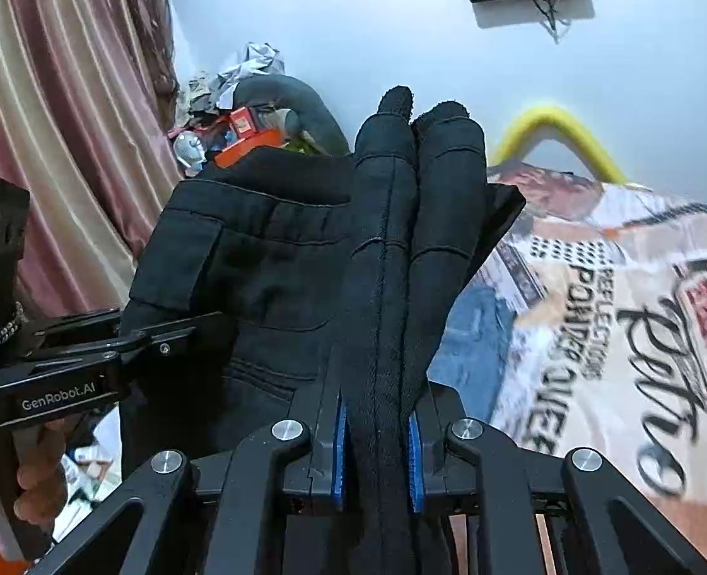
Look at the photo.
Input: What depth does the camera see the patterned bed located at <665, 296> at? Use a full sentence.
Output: The camera is separated from the patterned bed located at <665, 296> by 16 inches.
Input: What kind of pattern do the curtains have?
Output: The curtains have vertical stripes in pinkish and beige tones.
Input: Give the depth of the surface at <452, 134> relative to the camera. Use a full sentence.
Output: In this image, the depth of the surface at <452, 134> is roughly 5 inches.
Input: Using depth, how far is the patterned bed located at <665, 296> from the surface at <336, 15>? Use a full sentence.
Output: The distance from the patterned bed located at <665, 296> to the surface at <336, 15> is 60 inches.
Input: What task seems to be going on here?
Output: Grippers are holding up a black garment, perhaps to fold it.
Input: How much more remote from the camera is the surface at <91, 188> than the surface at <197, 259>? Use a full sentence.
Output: Compared with the surface at <197, 259>, the surface at <91, 188> is farther from the lens by 50 inches.
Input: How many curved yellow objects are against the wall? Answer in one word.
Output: One
